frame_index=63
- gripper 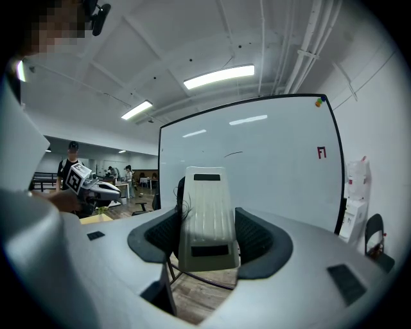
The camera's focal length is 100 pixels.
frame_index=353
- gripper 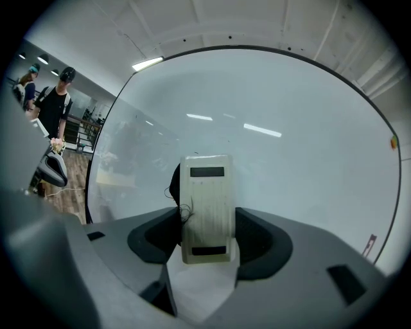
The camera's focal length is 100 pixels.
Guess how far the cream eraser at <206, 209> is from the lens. 0.3ft
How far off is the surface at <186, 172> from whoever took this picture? 0.3ft
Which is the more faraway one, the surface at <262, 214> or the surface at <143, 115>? The surface at <143, 115>
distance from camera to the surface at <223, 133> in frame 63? 1.8ft
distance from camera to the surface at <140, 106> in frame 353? 0.7ft
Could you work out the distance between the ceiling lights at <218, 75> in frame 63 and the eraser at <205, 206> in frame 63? 6.5ft
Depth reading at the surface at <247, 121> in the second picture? 0.4ft
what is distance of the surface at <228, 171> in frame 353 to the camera 0.3ft
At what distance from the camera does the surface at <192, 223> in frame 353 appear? 0.3ft
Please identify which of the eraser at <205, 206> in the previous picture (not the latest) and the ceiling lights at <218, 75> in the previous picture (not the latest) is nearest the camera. The eraser
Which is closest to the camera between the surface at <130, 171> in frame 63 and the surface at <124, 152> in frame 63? The surface at <130, 171> in frame 63
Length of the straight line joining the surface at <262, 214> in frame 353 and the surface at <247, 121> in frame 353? 0.4ft
